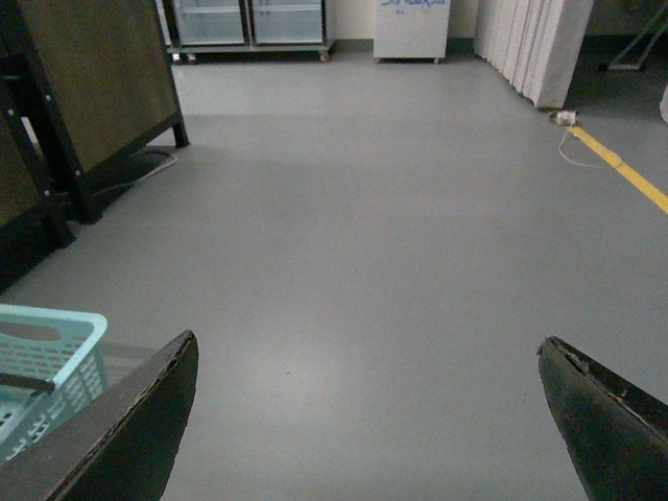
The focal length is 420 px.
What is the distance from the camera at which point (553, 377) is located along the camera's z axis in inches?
3.68

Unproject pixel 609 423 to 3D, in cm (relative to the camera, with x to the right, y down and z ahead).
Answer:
(5.1, 3.1, 7.7)

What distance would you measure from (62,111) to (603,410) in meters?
1.341

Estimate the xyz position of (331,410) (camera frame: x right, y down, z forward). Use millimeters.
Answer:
(-5, 258, 691)

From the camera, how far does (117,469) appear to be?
6.8cm

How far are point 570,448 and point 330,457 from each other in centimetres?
60.0

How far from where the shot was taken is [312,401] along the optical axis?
0.707 metres

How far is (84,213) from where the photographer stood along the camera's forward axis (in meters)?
1.226

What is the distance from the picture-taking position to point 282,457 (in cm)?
62.6

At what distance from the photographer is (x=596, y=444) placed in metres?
0.081

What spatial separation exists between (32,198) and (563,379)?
1275 mm

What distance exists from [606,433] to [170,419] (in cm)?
8.5

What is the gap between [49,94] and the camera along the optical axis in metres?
1.054

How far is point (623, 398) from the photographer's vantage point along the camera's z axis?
75 millimetres

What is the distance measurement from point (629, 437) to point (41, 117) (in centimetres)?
133.5

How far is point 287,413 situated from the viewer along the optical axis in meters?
0.689

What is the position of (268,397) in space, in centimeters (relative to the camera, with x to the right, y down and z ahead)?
(-11.3, 24.4, 71.7)
